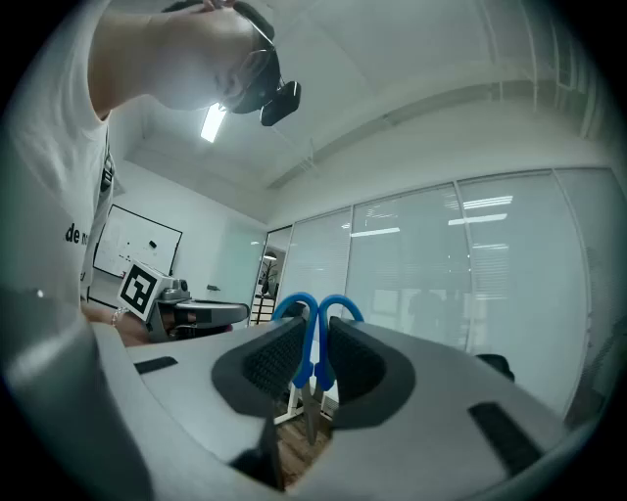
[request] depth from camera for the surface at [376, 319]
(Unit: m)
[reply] Around 1.11 m.
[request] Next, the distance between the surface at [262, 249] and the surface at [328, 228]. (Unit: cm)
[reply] Around 158 cm.
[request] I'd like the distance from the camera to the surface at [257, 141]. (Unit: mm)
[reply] Around 1975 mm.
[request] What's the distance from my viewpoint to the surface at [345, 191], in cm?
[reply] Somewhere near 174 cm.
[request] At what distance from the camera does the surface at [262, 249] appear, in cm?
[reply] Its depth is about 278 cm.
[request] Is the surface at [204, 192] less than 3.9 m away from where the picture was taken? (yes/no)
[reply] Yes.
